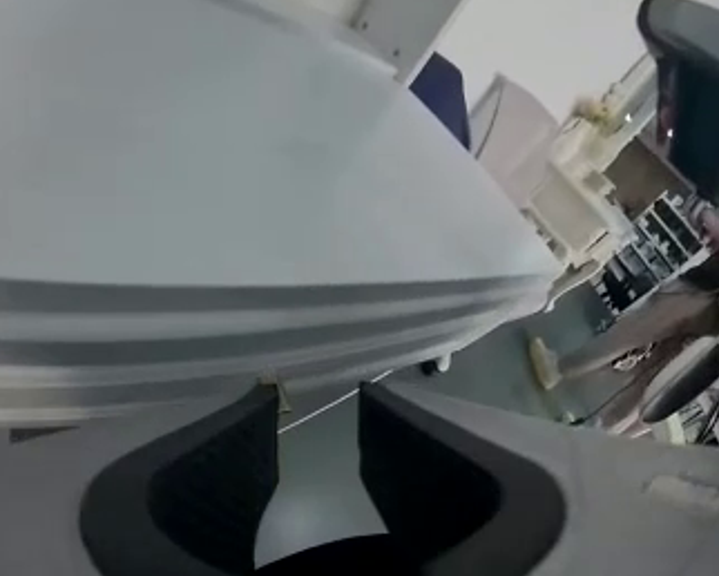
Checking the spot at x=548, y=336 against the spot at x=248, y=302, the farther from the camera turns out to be the spot at x=548, y=336.
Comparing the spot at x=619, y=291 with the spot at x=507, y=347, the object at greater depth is the spot at x=619, y=291.
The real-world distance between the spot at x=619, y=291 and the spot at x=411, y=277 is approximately 445.1 cm.
